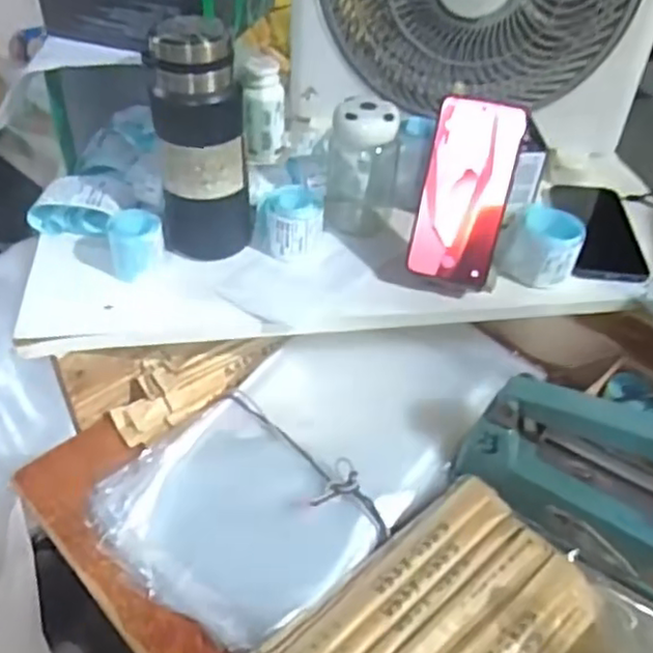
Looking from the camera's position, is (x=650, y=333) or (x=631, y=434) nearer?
(x=631, y=434)

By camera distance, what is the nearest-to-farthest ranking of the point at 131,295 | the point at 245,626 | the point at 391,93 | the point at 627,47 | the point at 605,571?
the point at 245,626 → the point at 605,571 → the point at 131,295 → the point at 627,47 → the point at 391,93

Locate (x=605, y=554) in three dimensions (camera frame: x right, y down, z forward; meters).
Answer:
(0.235, 0.191, 0.570)

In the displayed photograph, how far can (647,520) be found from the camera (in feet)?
1.782

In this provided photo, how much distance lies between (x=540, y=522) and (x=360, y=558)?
0.544ft

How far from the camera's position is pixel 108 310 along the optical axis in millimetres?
617

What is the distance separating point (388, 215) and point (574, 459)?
31.0 cm

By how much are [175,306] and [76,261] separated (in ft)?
0.344

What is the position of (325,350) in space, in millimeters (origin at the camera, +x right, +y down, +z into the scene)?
(-1, 25, 696)

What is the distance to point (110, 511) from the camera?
0.587 meters

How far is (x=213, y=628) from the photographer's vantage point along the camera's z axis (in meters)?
0.521

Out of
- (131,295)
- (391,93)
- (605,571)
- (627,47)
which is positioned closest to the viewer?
(605,571)

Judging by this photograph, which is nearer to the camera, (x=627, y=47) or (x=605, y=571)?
(x=605, y=571)

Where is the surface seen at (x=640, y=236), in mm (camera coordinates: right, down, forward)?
(337, -96, 729)

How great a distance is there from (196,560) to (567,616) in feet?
0.956

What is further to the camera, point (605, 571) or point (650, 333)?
point (650, 333)

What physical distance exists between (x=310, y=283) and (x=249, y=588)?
0.279 m

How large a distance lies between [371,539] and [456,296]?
24.0 centimetres

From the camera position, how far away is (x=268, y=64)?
75.0 centimetres

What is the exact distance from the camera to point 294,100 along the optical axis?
0.826 meters

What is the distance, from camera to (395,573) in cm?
52.6

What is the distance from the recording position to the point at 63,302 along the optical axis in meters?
0.611

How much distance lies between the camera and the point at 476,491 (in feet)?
1.910
